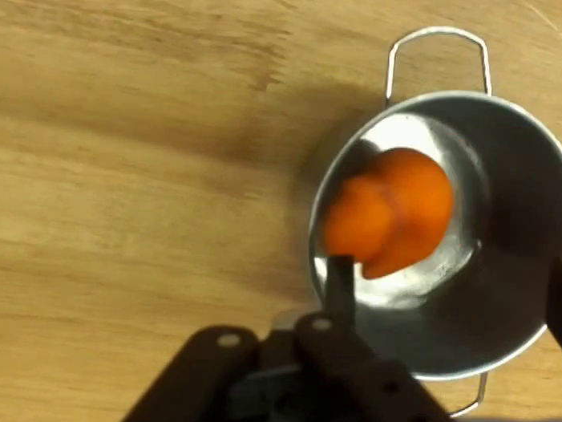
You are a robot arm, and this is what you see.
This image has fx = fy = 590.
the duck at (x=403, y=213) depth (from camera):
20.3 cm
distance from camera to the pot at (x=524, y=201):
22.2 cm
camera depth of the spot at (x=331, y=123):
24.1 cm
dist the spot at (x=331, y=123) to the spot at (x=165, y=175):
7.0 cm
more remote of the spot at (x=497, y=346) and the spot at (x=233, y=170):
The spot at (x=233, y=170)
estimated depth of the spot at (x=461, y=58):
23.8 cm
the spot at (x=201, y=50) observed depth:
23.1 cm
